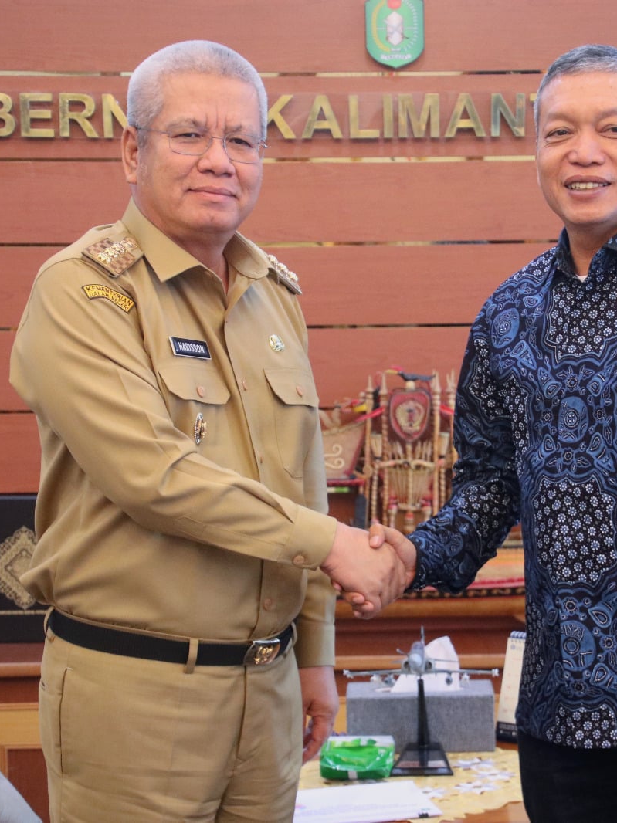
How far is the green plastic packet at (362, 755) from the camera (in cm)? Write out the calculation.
Edge pixels: (320, 757), (395, 757)
True span ≈ 15.3 cm
Span in pixels = 395 - 320 = 75 px
Focal length ≈ 1100 px
Distance = focal length * true span / span in pixels = 1100 * 15.3 / 75 = 224.4 cm
